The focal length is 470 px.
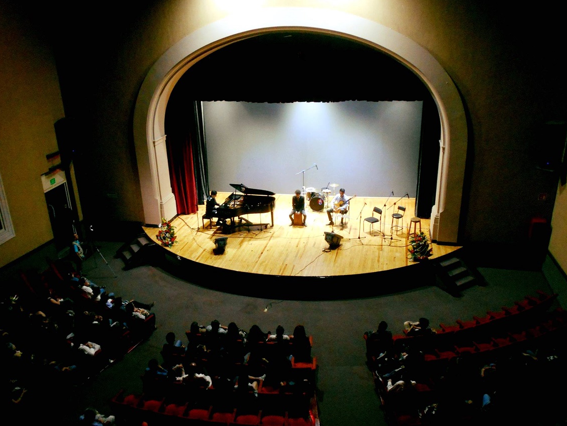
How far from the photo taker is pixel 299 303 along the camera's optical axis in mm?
9644

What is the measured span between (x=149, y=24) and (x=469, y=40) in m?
6.79

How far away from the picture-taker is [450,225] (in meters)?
10.7

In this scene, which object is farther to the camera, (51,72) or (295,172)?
(295,172)

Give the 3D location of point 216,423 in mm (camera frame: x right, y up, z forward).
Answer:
(-833, -2613, 5788)

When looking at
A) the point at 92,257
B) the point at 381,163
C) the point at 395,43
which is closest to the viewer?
the point at 395,43

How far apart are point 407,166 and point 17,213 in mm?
10020

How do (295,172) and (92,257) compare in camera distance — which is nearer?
(92,257)

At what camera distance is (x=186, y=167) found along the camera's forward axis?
511 inches

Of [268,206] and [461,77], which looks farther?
[268,206]

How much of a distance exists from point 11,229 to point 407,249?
865 centimetres

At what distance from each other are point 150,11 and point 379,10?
492 centimetres

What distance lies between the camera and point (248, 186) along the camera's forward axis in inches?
578

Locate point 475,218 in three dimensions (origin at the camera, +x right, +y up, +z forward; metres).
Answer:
(4.28, -0.13, 10.58)

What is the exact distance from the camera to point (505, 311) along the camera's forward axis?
8.16m

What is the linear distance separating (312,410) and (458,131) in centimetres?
639

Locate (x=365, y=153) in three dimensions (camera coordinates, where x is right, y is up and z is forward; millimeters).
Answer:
(2390, 1729, 13729)

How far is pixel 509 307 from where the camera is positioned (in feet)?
30.5

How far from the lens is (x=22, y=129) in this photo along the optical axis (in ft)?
32.9

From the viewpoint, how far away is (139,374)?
300 inches

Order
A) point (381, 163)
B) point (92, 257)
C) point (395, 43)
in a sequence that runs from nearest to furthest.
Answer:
point (395, 43) → point (92, 257) → point (381, 163)

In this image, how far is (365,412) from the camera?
6821 millimetres

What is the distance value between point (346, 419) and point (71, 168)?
8.99 meters
